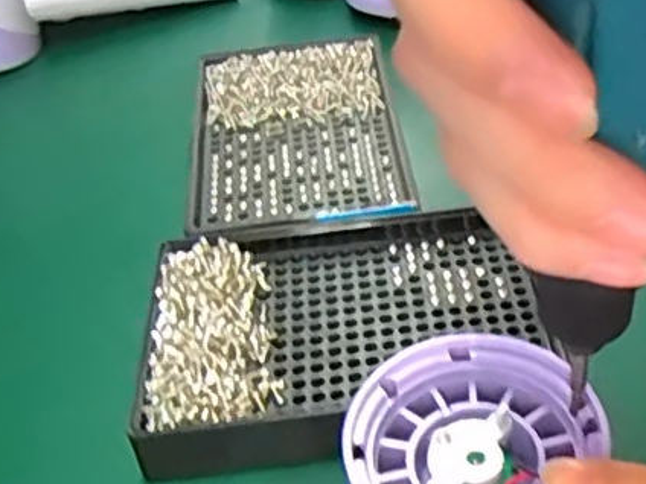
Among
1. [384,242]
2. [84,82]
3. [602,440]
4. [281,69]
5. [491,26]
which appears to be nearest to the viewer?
[491,26]

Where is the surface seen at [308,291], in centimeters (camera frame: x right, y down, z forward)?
(-0.5, 1.8, 30.6)

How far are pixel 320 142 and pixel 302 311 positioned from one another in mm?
103

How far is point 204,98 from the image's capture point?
1.316ft

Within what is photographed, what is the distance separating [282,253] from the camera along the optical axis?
32.3cm

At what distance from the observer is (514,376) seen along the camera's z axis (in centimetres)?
22.1

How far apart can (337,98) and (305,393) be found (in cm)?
16.7

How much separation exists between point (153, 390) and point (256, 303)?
5.0 centimetres

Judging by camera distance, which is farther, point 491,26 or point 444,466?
point 444,466

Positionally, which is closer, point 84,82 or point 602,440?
point 602,440

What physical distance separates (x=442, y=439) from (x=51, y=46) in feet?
1.213

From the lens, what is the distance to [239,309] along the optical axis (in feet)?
0.973

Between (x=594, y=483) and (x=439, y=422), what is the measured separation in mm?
49

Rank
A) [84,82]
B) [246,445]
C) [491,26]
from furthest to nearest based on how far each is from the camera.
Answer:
1. [84,82]
2. [246,445]
3. [491,26]

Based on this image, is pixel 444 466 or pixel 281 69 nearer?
pixel 444 466

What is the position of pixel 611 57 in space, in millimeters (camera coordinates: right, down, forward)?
(45, -29, 131)

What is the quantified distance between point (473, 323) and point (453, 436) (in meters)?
0.077

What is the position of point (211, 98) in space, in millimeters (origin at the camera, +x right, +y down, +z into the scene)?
(-51, -66, 405)

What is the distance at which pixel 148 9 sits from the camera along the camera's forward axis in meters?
0.504

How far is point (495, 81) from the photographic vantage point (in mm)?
125

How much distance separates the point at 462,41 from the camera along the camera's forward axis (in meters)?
0.123

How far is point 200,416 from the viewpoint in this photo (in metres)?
0.263

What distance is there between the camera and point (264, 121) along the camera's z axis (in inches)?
15.40
